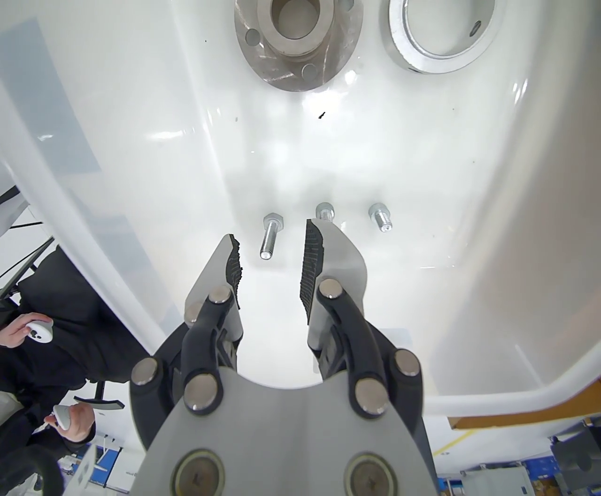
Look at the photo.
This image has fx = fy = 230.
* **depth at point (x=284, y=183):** 14.8 centimetres.
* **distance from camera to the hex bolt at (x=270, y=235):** 15.4 centimetres.
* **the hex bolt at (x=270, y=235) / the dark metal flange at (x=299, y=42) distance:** 10.3 centimetres.
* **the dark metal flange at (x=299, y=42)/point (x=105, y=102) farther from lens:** Point (x=105, y=102).
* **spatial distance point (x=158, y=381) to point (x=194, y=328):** 1.7 centimetres.
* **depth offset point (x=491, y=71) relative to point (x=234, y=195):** -5.8 centimetres.
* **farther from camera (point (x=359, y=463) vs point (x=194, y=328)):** Point (x=194, y=328).
